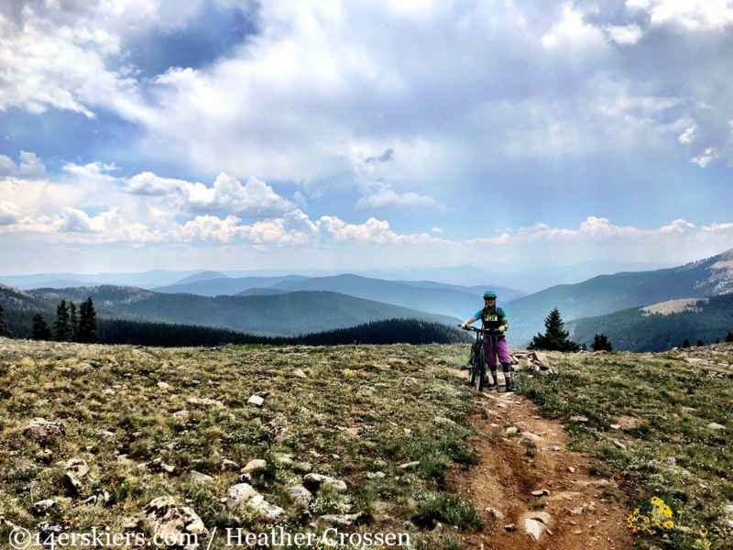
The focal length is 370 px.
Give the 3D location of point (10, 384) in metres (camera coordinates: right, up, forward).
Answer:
(-10.84, -3.33, 11.39)

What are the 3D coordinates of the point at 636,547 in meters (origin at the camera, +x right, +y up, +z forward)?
(5.61, -5.67, 7.77)

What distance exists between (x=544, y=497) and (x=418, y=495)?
3495 mm

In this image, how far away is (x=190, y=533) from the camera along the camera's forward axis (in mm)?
6539

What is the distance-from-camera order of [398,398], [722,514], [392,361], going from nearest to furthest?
[722,514]
[398,398]
[392,361]

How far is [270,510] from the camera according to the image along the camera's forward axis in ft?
25.0

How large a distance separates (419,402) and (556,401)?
6934 millimetres

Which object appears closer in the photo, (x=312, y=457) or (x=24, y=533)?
(x=24, y=533)

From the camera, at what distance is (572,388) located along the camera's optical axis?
20500 millimetres

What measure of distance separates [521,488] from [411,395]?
736 cm

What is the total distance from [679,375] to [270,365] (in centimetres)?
2518

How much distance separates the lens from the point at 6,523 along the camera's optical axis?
19.2ft

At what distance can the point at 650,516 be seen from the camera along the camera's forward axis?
8633 millimetres

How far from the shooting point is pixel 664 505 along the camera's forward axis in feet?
29.5

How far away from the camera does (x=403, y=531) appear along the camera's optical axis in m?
7.88

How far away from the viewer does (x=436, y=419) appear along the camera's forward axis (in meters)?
14.5

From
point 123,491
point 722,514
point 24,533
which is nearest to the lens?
point 24,533

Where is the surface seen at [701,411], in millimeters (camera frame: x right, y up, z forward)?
(15544, -6315, 17359)

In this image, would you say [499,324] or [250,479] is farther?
[499,324]

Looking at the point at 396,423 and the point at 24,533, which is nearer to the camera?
the point at 24,533

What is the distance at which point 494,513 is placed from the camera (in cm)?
888

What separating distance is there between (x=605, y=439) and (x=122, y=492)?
1485 centimetres

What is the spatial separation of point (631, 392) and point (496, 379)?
7.46m
